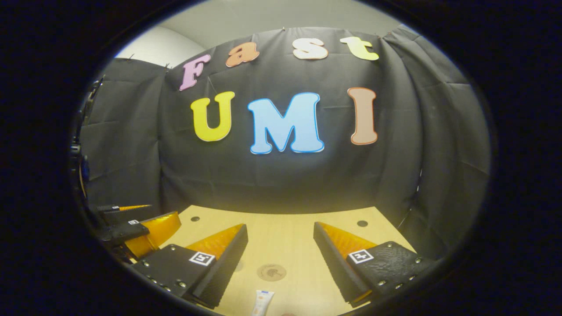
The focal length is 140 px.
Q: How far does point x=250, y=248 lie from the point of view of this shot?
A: ~16.8 in
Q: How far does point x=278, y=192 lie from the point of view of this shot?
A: ~25.8 in
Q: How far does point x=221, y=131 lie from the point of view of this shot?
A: ~25.3 in
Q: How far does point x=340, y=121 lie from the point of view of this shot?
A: ~19.7 in
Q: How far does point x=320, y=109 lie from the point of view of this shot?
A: ~19.9 in
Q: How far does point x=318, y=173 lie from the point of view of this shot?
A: ~23.0 in
